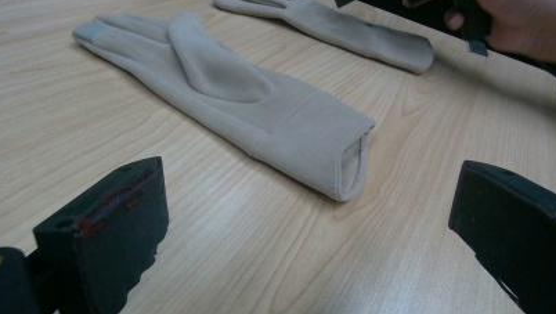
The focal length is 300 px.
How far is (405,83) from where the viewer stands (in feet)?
0.915

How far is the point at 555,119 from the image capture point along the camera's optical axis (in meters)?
0.274

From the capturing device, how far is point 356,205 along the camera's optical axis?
16.6 cm

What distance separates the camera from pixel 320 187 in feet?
0.531

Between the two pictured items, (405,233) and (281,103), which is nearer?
(405,233)

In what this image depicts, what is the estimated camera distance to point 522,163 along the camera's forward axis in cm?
21.8

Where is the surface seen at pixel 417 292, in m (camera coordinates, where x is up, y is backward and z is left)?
(-0.062, -0.134, -0.063)

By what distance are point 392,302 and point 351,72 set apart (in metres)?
0.205

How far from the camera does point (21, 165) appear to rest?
150 millimetres

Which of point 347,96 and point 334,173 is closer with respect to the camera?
point 334,173

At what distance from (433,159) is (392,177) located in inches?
1.69

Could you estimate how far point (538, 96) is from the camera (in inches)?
12.05

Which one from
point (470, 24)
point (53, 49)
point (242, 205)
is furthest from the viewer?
point (470, 24)

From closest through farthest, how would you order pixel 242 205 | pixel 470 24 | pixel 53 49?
pixel 242 205
pixel 53 49
pixel 470 24

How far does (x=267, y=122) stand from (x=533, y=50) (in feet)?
0.860

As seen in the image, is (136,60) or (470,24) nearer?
(136,60)

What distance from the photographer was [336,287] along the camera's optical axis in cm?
13.1

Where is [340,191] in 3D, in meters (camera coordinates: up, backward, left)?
(-0.018, -0.159, -0.033)

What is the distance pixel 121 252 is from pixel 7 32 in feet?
0.877

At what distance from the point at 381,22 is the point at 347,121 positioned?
0.257 meters

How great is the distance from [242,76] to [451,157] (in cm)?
15.8

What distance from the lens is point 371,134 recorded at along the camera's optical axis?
0.214 metres

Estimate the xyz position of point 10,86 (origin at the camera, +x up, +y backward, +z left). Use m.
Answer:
(0.045, -0.191, 0.169)
